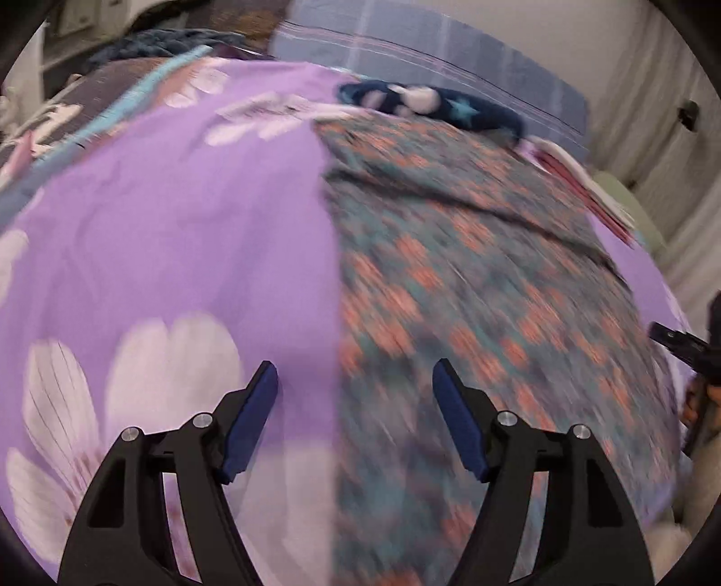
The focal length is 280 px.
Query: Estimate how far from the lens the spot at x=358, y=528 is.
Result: 86 millimeters
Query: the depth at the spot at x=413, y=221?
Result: 194 millimeters
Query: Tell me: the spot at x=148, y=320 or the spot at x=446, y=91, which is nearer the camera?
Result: The spot at x=148, y=320
